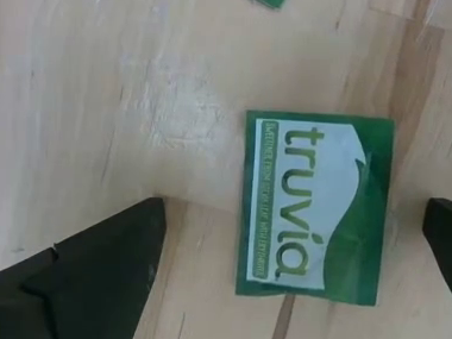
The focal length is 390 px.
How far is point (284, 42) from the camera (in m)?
0.103
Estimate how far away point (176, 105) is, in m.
0.105
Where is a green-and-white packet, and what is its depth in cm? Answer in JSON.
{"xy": [316, 208], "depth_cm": 10.7}
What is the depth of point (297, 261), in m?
0.109
